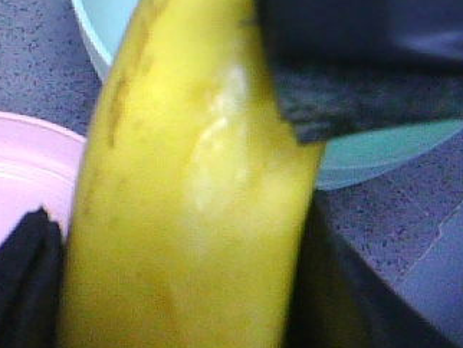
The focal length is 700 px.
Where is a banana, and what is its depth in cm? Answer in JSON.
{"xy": [196, 181], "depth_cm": 9.9}
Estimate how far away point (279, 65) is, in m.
0.09
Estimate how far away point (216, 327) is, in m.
0.10
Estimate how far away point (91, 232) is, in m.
0.10
